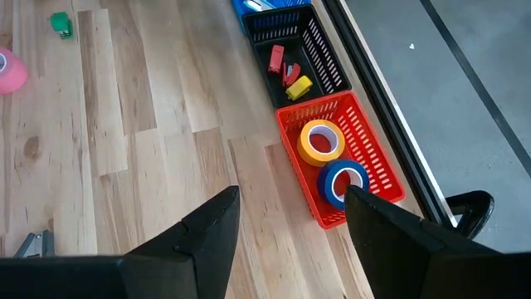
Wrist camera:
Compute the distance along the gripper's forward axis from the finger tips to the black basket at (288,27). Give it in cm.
around 37.2cm
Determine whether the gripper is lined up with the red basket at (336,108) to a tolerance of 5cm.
nope
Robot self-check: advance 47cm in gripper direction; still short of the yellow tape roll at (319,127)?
nope
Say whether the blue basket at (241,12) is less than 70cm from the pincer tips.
yep
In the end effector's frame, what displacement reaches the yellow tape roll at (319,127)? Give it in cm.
5.9cm to the right, 4.6cm down, 26.0cm forward
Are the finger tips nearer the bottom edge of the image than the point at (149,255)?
nope
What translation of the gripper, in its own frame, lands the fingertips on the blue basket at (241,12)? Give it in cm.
5.2cm to the left, 10.7cm up, 33.8cm forward
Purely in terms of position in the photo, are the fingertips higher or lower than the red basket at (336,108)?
lower
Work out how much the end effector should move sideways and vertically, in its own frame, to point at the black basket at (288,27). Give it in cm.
1.9cm to the right, 8.8cm up
